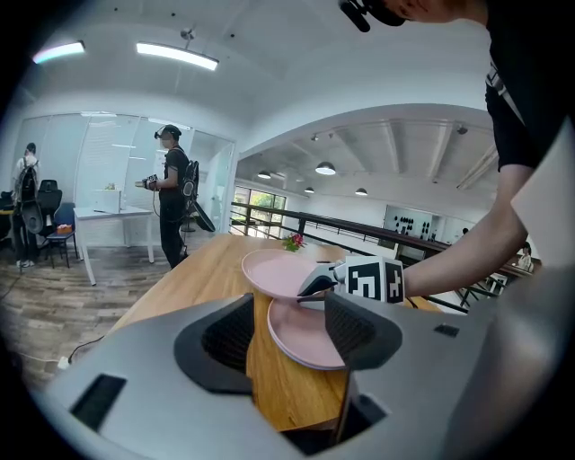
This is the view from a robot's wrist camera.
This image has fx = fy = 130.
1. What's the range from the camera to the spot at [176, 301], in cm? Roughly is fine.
26
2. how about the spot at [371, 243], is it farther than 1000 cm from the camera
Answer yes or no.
no
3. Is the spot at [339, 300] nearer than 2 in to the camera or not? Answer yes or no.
no
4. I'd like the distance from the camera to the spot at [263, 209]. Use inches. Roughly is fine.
84
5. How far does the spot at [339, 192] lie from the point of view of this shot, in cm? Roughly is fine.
594
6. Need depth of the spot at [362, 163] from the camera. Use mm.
4377
